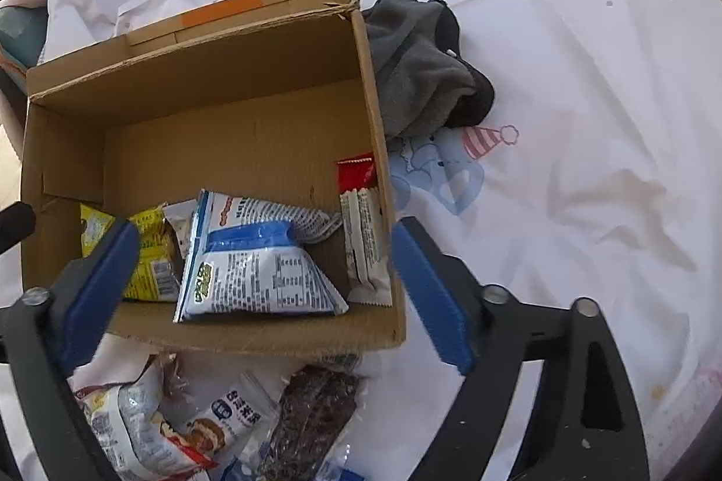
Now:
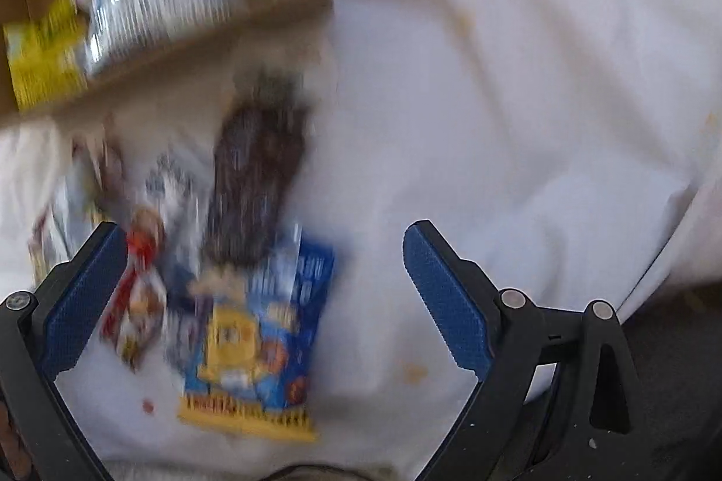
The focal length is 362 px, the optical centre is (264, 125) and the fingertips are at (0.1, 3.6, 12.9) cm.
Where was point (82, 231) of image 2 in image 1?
[148, 438]
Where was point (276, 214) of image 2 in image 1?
[327, 452]
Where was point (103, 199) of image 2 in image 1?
[167, 403]
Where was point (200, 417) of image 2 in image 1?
out of view
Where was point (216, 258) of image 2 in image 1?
[272, 478]
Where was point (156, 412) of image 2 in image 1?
out of view
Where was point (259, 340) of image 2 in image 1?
out of view
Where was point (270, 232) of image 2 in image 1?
[319, 463]
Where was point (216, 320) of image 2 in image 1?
out of view
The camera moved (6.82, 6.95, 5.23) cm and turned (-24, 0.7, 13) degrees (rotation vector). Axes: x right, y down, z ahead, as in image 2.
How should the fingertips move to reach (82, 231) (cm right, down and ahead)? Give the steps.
In image 1: (148, 438)
Lens distortion: too large to triangulate
Depth ≈ 19.0 cm
Right of the camera ≈ -10.9 cm
Down from the camera ≈ 6.3 cm
From the fingertips = (right, down, depth) − fingertips = (-10.9, 6.3, 19.0) − (0.1, 3.6, 12.9) = (-11.0, 2.7, 6.1) cm
Between the fingers? no
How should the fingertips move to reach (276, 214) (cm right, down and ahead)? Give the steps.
In image 1: (327, 452)
Lens distortion: too large to triangulate
Depth ≈ 17.1 cm
Right of the camera = (x − centre x) × depth / focal length = (276 − 264) × 17.1 / 362 = 0.6 cm
Down from the camera = (y − centre y) × depth / focal length = (214 − 125) × 17.1 / 362 = 4.2 cm
From the fingertips = (right, down, depth) − fingertips = (0.6, 4.2, 17.1) − (0.1, 3.6, 12.9) = (0.5, 0.6, 4.2) cm
Between the fingers? no
